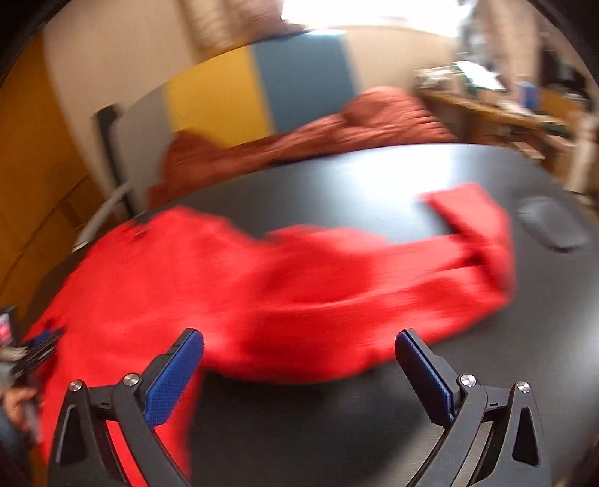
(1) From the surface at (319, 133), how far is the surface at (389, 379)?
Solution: 41.3 cm
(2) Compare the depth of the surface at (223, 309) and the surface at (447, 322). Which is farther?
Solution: the surface at (223, 309)
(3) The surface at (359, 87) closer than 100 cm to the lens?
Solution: yes
